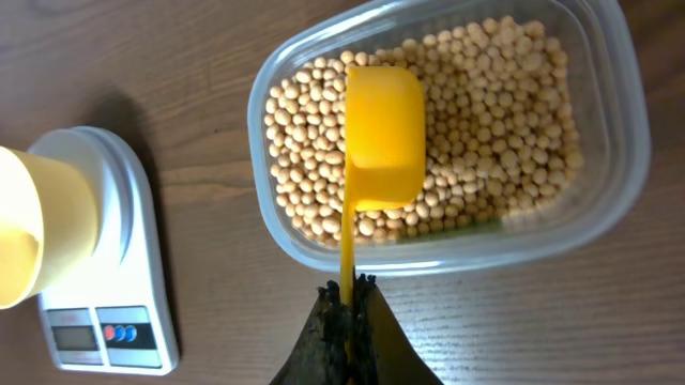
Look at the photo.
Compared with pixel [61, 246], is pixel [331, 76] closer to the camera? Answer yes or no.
Yes.

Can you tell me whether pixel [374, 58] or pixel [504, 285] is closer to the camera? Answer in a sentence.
Of pixel [374, 58] and pixel [504, 285], the camera is closer to pixel [374, 58].

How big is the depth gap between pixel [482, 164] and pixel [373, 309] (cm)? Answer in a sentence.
The difference in camera distance, pixel [482, 164] minus pixel [373, 309], is 8.8 centimetres.

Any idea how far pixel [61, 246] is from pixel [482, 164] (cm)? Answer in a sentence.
In the real scene, pixel [61, 246] and pixel [482, 164] are separated by 27.8 centimetres, point to point.

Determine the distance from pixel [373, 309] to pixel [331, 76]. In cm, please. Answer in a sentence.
Pixel [373, 309] and pixel [331, 76] sit about 12.3 centimetres from each other.

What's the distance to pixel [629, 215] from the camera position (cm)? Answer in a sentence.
Pixel [629, 215] appears at a camera distance of 17.7 centimetres.

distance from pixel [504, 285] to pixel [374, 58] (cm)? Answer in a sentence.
In the real scene, pixel [504, 285] and pixel [374, 58] are separated by 14.6 centimetres, point to point.

